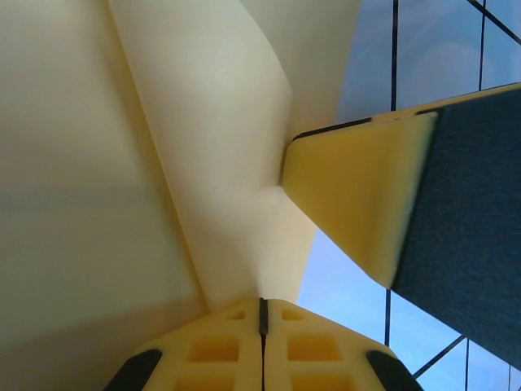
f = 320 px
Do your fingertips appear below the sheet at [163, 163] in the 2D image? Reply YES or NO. YES
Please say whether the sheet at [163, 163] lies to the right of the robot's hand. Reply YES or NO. NO
